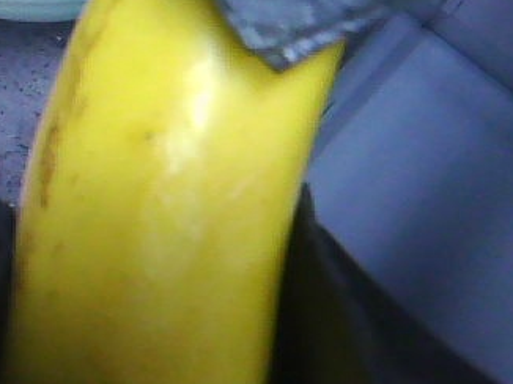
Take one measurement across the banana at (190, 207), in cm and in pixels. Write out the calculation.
Physical span ~ 3.8 cm
Edges: (25, 174), (289, 227)
Span in pixels = sqrt((289 - 25)**2 + (227 - 174)**2) = 269 px
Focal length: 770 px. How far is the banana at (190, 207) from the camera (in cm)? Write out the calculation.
Depth = focal length * physical span / span in pixels = 770 * 3.8 / 269 = 10.9 cm
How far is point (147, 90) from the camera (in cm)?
10.1
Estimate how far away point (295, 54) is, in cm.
9.9
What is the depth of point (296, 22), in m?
0.10
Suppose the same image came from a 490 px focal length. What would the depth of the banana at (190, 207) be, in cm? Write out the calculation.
Depth = focal length * physical span / span in pixels = 490 * 3.8 / 269 = 6.9 cm
